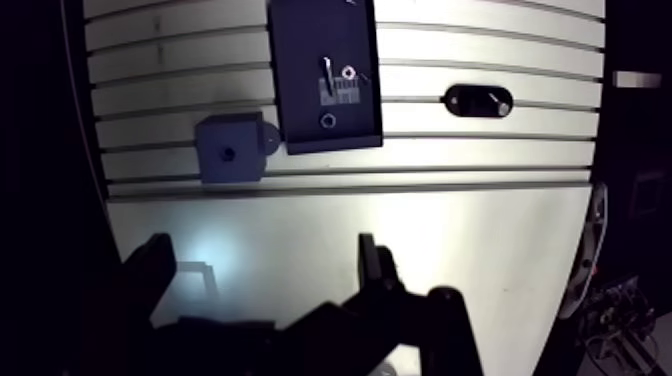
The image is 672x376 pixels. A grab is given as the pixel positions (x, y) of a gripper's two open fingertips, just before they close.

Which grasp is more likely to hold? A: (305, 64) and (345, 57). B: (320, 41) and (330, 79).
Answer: A

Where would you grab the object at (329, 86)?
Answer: [[311, 81], [347, 67]]

